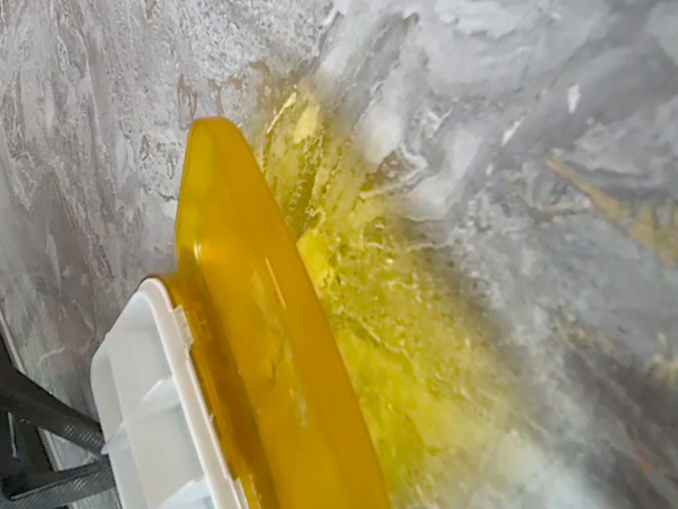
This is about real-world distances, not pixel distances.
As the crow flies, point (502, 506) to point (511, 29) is 8.0 centimeters.
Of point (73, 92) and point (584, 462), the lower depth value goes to point (584, 462).
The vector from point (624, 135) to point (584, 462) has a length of 5.0 centimeters.
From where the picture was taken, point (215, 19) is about 17.8 centimeters away.
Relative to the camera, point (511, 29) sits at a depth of 11.2 centimeters.
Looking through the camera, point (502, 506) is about 12.5 centimeters away.
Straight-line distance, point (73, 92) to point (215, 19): 12.3 centimeters.
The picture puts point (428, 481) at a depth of 13.8 centimeters.
